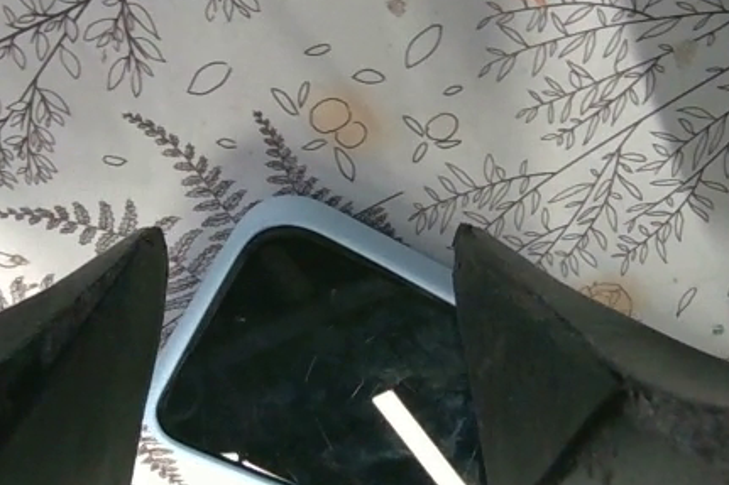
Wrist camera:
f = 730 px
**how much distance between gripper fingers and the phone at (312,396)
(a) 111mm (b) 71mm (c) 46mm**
(c)

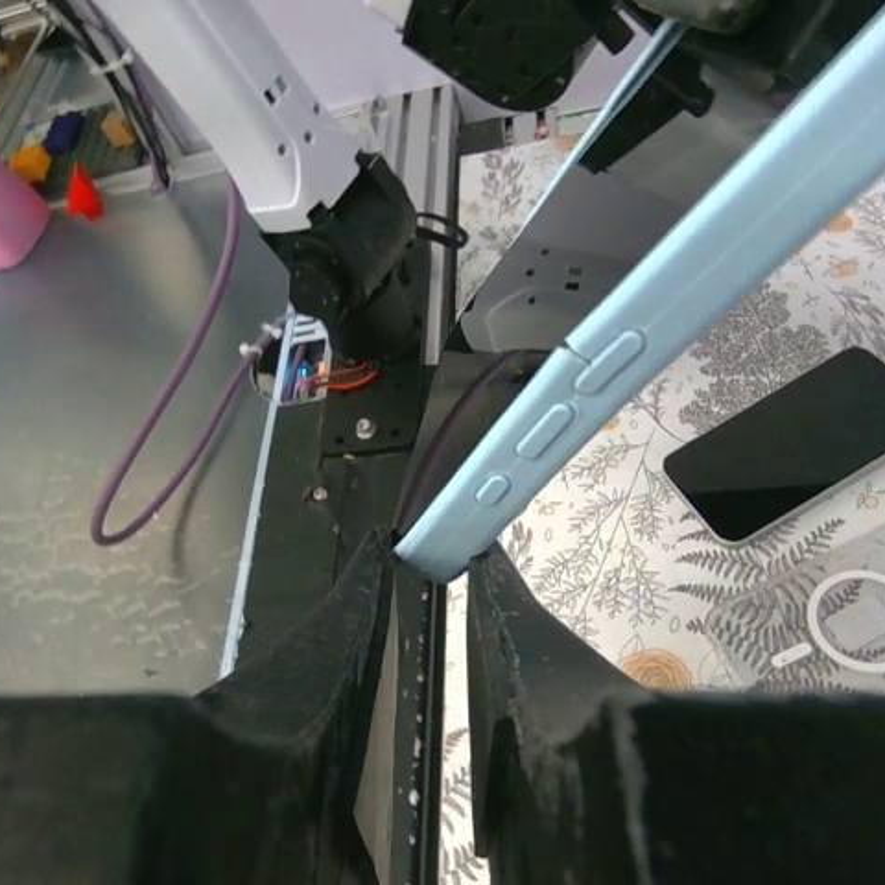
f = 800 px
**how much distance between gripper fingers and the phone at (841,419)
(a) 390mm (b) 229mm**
(a)

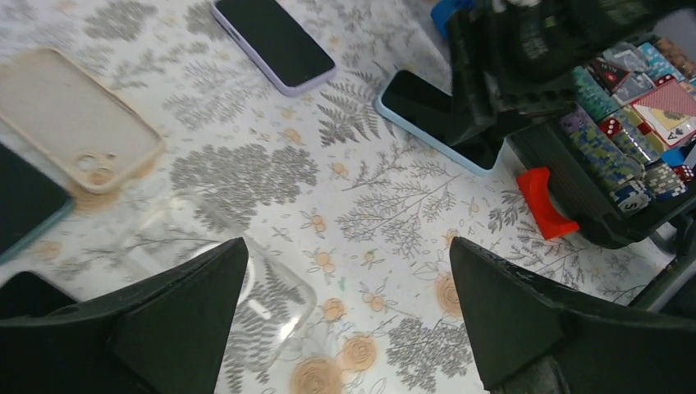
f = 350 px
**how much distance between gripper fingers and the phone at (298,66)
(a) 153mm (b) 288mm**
(b)

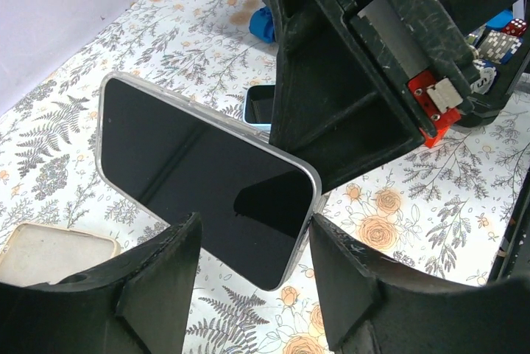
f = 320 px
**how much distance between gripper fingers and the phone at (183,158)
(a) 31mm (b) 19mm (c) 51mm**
(c)

